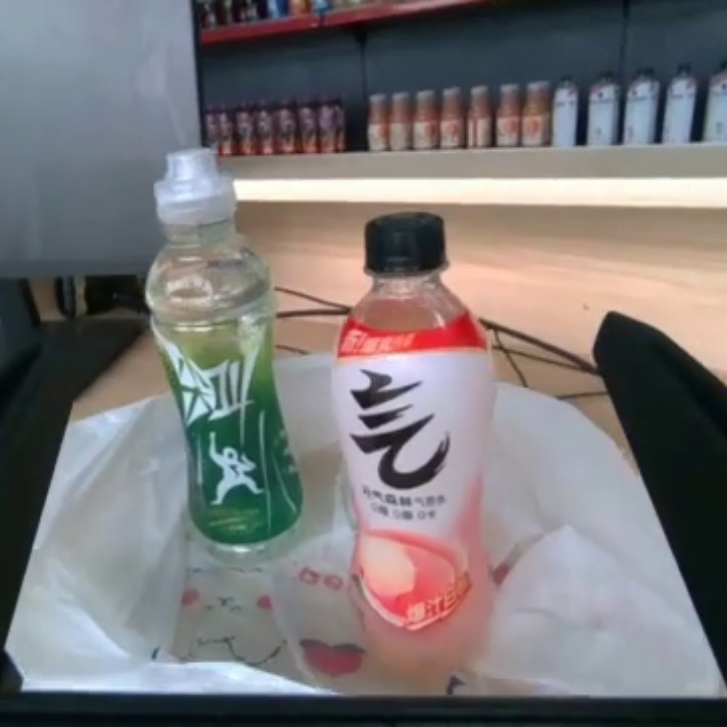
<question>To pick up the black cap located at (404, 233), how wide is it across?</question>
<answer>roughly 1.1 inches</answer>
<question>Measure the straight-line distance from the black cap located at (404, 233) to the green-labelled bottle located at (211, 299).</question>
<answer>roughly 4.7 inches</answer>
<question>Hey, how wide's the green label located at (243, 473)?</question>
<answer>roughly 2.1 inches</answer>
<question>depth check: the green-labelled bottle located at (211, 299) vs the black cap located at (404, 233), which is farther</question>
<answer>the green-labelled bottle</answer>
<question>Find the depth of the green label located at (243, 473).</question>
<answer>roughly 14.5 inches</answer>
